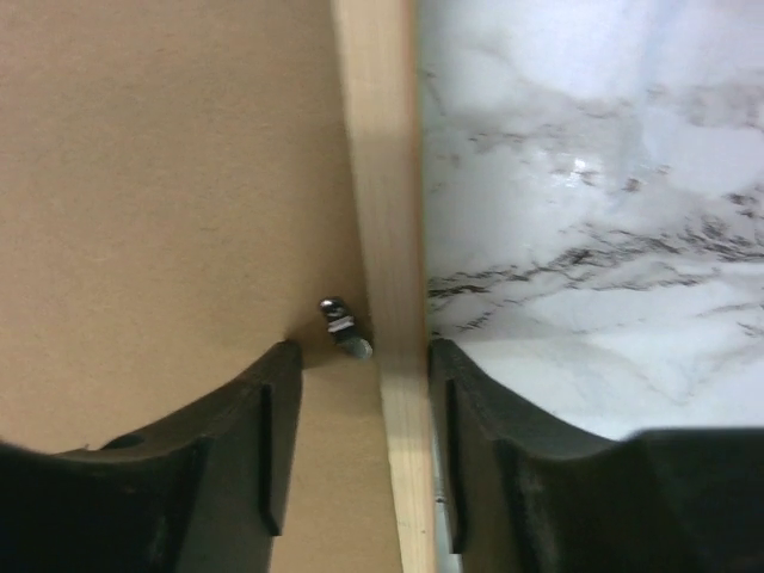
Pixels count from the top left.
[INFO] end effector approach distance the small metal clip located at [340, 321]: 0.3 in
